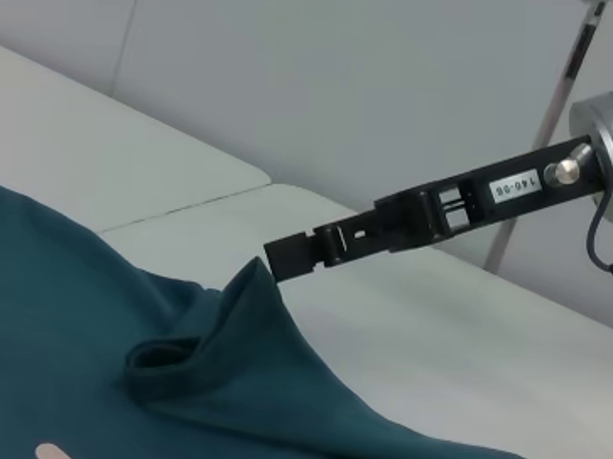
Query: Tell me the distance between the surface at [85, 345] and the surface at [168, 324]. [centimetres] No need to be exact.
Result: 5
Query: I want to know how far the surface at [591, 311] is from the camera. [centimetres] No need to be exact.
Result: 82
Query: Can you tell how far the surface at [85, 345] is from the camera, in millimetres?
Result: 505
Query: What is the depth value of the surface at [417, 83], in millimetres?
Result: 844
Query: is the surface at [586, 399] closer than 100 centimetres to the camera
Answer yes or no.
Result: Yes
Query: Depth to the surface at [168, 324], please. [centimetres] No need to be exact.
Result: 55
